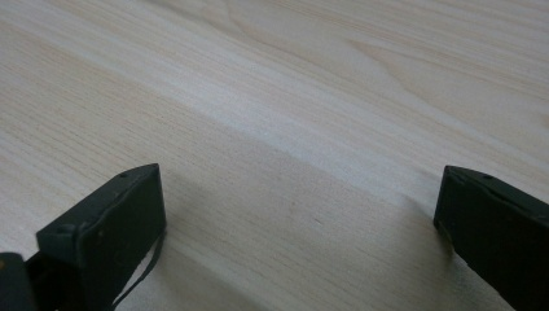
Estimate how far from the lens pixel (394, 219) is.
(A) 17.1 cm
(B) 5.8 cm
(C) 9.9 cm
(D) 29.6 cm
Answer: (C)
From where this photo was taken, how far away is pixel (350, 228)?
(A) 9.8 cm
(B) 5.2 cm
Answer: (A)
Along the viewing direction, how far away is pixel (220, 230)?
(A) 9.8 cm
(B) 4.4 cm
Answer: (A)
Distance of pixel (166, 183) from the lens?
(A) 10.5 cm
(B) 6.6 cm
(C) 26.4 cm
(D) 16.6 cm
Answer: (A)
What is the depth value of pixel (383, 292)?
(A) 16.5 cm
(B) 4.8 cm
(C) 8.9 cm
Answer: (C)
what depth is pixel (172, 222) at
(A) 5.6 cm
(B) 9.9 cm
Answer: (B)
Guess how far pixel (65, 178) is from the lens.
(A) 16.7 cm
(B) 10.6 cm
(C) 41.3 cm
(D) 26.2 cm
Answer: (B)
